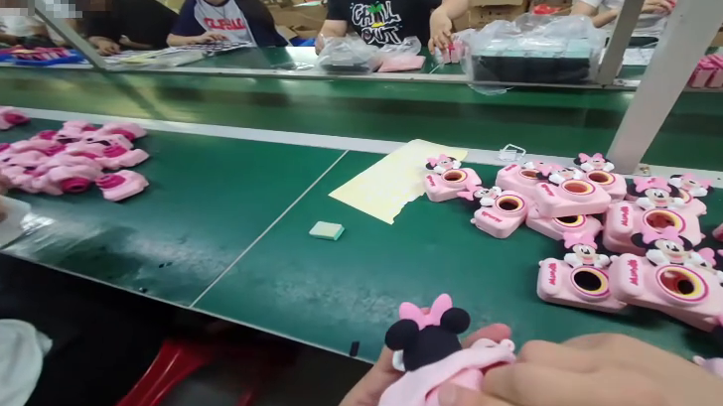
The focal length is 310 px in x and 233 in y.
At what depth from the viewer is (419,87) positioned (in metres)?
0.92

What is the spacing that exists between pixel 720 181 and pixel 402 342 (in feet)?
1.96

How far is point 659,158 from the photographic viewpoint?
0.96m

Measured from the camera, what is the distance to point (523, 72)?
0.71 metres

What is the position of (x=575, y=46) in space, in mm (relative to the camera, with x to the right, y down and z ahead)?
(568, -562, 662)

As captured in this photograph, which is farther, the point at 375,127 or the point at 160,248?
the point at 375,127

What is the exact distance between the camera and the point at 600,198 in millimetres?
338

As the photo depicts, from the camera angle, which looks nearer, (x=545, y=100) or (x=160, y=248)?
(x=160, y=248)

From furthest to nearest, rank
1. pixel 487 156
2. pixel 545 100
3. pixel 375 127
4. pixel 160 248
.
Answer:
pixel 375 127, pixel 545 100, pixel 160 248, pixel 487 156

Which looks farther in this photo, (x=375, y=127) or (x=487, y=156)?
(x=375, y=127)

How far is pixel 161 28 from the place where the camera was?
198.6 cm

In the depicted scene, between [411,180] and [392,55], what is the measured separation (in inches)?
29.60

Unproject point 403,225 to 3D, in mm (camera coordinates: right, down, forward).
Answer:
(65, 45, 488)

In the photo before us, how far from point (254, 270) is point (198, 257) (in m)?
0.11

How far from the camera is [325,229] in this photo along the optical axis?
19.96 inches

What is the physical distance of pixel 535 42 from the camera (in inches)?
25.92

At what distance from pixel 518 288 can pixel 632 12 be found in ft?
2.58

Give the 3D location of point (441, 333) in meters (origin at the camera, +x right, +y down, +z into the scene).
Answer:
(0.054, 0.113, 0.218)

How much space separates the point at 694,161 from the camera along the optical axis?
3.019ft

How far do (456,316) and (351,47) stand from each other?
3.591 feet

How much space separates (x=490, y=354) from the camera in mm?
196

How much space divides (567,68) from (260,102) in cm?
160.7

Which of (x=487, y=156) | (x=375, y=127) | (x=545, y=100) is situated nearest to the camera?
(x=487, y=156)
